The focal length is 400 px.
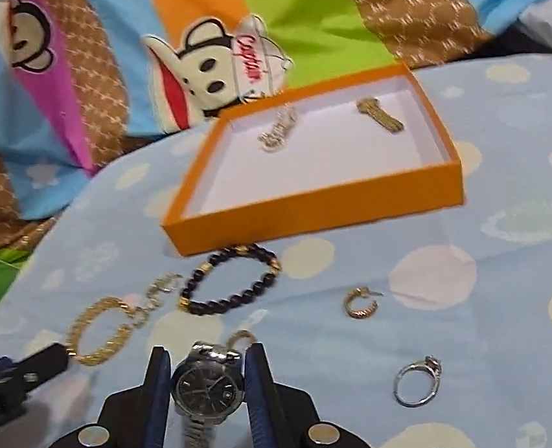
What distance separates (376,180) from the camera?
0.234 metres

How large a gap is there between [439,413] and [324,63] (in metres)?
0.484

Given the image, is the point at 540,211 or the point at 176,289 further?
the point at 176,289

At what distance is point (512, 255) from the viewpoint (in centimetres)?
19.2

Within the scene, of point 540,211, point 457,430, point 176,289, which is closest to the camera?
point 457,430

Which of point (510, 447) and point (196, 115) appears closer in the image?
point (510, 447)

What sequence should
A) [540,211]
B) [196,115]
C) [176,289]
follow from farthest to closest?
[196,115] > [176,289] > [540,211]

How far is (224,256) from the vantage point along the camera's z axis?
0.908 ft

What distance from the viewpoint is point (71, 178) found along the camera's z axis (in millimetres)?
669

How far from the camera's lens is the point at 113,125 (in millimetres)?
607

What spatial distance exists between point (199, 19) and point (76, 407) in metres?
0.536

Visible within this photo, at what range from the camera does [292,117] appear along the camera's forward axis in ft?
1.347

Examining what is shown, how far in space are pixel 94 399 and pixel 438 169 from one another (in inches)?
9.90

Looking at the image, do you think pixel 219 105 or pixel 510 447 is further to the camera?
pixel 219 105

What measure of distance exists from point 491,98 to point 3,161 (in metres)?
0.726

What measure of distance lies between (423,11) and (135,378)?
0.511m

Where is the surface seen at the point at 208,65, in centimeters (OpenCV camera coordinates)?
(-8.9, -22.9, 54.1)

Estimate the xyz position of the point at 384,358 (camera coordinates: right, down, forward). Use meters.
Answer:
(0.052, 0.061, 0.177)

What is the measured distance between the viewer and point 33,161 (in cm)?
62.7

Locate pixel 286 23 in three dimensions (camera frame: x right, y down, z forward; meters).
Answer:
(0.025, -0.285, 0.524)

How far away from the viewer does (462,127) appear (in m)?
0.301

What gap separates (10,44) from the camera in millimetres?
538

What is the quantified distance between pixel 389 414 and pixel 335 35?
1.668ft
